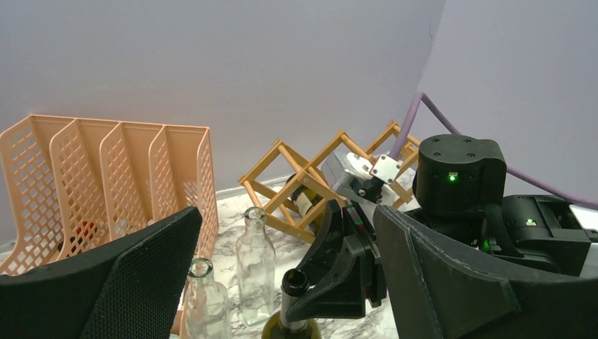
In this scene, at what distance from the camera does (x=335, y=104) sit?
859 millimetres

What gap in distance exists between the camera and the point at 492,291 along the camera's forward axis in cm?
6.0

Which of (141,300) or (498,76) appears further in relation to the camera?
(498,76)

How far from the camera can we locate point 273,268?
1.577 feet

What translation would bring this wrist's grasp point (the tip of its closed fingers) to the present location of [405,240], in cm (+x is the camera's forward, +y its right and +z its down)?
(-4.0, 4.4, 0.5)

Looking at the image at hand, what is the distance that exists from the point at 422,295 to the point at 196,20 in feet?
2.090

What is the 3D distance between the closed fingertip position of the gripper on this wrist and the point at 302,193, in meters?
0.546

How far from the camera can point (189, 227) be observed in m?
0.134

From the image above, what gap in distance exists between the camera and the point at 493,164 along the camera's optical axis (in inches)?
9.80

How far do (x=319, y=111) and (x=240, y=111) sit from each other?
225mm

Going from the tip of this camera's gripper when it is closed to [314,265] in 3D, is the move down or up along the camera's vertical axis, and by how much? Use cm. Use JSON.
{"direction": "down", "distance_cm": 8.0}

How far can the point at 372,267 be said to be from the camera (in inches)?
10.59

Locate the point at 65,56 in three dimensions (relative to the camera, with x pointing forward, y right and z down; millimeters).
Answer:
(528, -414, -203)

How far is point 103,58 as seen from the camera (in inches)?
21.75

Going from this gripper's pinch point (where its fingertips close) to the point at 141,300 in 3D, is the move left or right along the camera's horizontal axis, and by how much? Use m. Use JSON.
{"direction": "left", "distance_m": 0.043}

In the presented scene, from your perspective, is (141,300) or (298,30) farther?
(298,30)

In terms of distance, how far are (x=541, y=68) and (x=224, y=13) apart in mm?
699

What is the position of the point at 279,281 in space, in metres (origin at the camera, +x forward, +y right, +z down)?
(0.633, -0.046, 0.224)

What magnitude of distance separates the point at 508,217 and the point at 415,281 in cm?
24.4

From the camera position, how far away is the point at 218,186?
832 mm

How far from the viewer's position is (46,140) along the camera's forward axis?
1.857 ft

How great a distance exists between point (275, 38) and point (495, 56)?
1.802 feet

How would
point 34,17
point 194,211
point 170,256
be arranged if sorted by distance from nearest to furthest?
point 170,256
point 194,211
point 34,17

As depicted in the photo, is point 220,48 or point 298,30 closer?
point 220,48

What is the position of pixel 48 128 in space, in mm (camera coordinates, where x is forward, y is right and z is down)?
(555, -466, -81)

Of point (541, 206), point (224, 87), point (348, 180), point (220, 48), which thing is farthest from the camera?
point (224, 87)

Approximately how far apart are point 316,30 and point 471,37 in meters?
0.425
